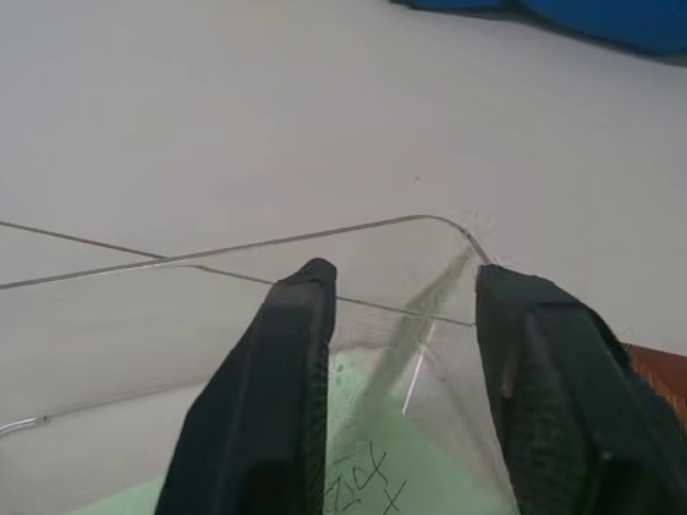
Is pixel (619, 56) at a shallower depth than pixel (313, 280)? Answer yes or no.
No

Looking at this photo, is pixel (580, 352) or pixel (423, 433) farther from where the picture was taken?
Pixel (423, 433)

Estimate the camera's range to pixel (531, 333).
7.0 cm

